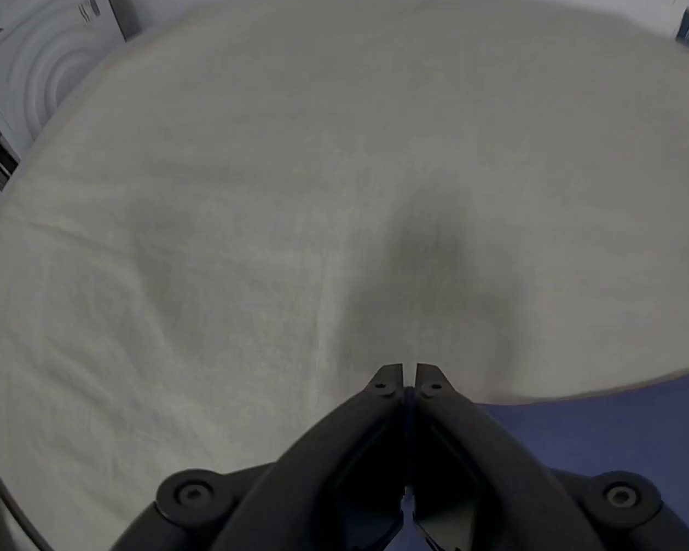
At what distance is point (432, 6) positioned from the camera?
1.231 ft

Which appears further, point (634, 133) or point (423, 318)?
point (634, 133)

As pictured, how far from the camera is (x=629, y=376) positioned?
0.391 ft

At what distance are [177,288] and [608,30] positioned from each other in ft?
2.55

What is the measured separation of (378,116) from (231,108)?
0.534ft

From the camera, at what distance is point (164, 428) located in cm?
16.0

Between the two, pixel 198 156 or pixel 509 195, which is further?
pixel 198 156

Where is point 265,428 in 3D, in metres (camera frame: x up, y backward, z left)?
(-0.081, -0.153, 0.044)

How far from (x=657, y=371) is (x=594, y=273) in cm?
7.8

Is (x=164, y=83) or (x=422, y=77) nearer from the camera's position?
(x=422, y=77)

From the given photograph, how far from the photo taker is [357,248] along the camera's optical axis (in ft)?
0.61

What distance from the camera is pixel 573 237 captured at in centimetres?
16.0

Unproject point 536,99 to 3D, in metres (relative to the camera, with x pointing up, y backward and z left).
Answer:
(0.166, -0.221, -0.177)

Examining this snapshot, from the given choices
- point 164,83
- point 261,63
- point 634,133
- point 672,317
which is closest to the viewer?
point 672,317

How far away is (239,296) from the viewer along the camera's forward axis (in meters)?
0.19

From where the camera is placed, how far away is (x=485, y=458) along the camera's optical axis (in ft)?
0.19

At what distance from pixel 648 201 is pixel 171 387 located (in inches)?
14.42

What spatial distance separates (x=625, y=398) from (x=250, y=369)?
0.21m

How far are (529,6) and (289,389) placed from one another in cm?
72.4

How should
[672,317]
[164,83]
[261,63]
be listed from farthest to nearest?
[164,83]
[261,63]
[672,317]

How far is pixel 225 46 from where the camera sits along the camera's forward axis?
395mm

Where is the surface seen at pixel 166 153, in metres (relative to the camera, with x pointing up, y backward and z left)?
(0.115, -0.272, 0.188)

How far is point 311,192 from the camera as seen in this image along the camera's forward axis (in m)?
0.21
